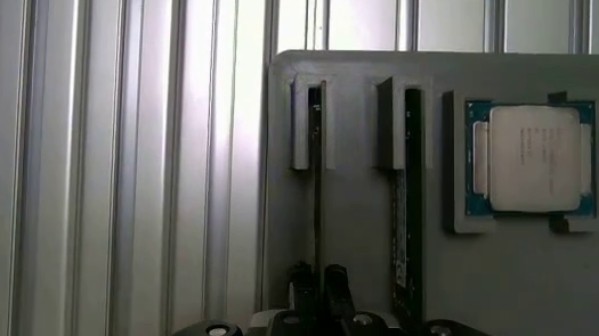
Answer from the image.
the square processor at (529,152) camera depth	6.9 inches
true width of the square processor at (529,152)	2.0 inches
